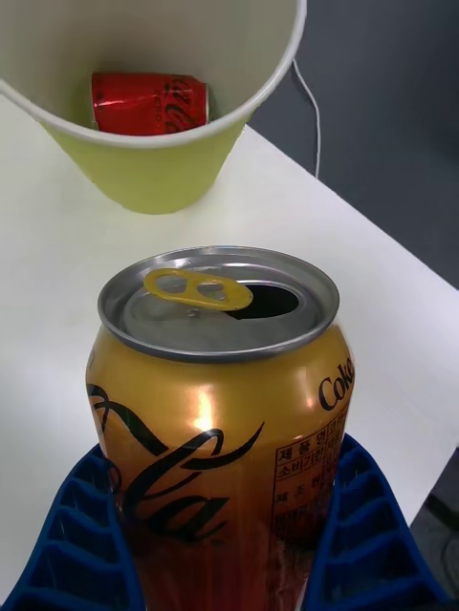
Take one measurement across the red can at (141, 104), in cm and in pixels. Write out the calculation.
True size: about 11.3 cm
Edge pixels: (92, 104), (207, 104)
Size in pixels = 207 - 92 = 115 px
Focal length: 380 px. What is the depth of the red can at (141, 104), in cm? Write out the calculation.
Distance = focal length * true size / size in pixels = 380 * 11.3 / 115 = 37.3 cm
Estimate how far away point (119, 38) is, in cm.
36.2
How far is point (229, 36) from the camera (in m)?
0.327
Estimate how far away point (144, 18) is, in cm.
34.8
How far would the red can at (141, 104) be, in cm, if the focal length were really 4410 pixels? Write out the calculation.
Distance = focal length * true size / size in pixels = 4410 * 11.3 / 115 = 433.3 cm
